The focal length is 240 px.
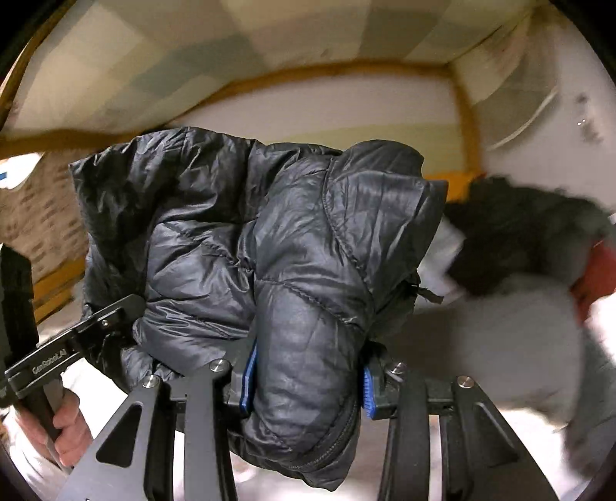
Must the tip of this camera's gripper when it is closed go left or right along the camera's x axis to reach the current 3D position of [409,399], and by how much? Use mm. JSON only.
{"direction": "right", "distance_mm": 30}

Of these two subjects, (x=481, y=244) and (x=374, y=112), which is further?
(x=374, y=112)

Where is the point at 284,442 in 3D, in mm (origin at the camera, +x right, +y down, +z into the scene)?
(-8, 61, 62)

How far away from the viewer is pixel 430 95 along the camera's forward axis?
34.34 inches

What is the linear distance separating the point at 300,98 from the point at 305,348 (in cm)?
117.2

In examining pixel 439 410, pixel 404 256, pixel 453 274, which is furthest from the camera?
pixel 453 274

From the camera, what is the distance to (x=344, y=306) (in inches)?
3.14

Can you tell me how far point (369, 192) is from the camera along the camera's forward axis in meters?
0.094

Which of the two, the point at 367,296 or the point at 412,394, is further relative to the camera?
the point at 367,296

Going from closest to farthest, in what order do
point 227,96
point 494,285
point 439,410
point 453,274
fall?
point 439,410
point 494,285
point 453,274
point 227,96

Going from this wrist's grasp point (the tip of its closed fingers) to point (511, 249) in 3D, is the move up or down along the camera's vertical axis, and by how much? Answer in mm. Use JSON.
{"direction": "up", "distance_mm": 59}

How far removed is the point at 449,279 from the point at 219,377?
0.638 meters

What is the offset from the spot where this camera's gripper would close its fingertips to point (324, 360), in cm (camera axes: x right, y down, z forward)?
(0.4, -0.4, -5.6)

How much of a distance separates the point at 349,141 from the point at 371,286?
3.550 feet

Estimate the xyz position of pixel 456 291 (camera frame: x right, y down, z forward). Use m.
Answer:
(0.401, 0.087, 0.549)

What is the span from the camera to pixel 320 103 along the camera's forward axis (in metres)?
0.943

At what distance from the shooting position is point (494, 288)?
49.2 cm

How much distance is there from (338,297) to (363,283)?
0.010 metres

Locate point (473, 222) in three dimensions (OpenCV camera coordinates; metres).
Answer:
(0.469, -0.104, 0.550)

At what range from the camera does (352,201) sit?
0.313ft

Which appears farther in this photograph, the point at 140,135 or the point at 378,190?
the point at 140,135

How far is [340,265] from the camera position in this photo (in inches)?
3.32

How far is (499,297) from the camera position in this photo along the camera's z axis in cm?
47.8

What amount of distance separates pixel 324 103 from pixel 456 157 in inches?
28.13

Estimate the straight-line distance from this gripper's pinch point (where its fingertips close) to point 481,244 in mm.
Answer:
583

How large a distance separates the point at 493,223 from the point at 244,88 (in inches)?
45.10

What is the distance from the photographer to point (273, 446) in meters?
0.062
